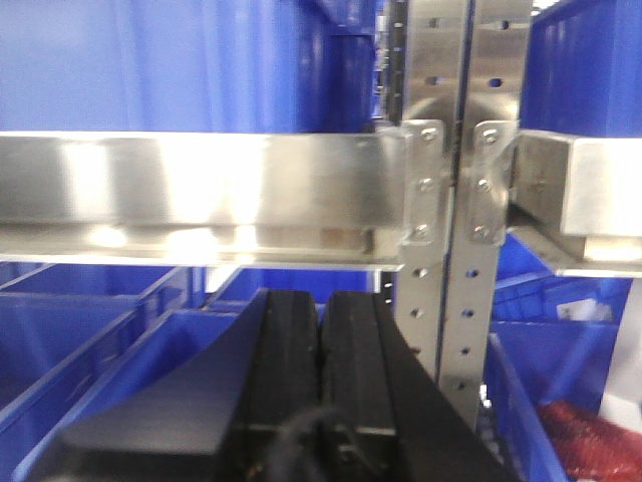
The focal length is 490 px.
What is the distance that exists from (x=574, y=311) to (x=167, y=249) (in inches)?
39.00

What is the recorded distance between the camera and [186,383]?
0.076 metres

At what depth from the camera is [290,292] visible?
11.8cm

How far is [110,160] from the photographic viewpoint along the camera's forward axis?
14.12 inches

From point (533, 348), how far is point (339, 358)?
3.594 ft

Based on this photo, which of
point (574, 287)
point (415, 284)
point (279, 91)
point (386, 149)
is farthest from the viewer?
point (574, 287)

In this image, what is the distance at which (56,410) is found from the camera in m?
0.803

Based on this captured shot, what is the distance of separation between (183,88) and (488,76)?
0.272 metres

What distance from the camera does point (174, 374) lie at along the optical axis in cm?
8.1

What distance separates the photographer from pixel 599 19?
45.5 cm

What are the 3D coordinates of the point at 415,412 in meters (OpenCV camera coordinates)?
(0.016, 0.029, 0.074)

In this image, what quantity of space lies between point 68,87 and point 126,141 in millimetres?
82

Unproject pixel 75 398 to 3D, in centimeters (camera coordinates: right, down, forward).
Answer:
(-39.8, 31.1, 84.3)

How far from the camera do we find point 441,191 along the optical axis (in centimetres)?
48.7

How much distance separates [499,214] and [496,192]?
23mm

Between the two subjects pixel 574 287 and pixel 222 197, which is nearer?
pixel 222 197

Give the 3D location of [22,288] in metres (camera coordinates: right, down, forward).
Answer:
(-0.694, 0.177, 1.199)

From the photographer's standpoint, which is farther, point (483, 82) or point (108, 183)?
point (483, 82)

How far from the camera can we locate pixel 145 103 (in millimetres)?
386

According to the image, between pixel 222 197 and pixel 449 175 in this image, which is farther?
pixel 449 175

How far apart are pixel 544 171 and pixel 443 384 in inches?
11.31

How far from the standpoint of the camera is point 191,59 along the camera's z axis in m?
0.375

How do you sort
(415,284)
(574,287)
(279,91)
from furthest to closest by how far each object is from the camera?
(574,287)
(415,284)
(279,91)
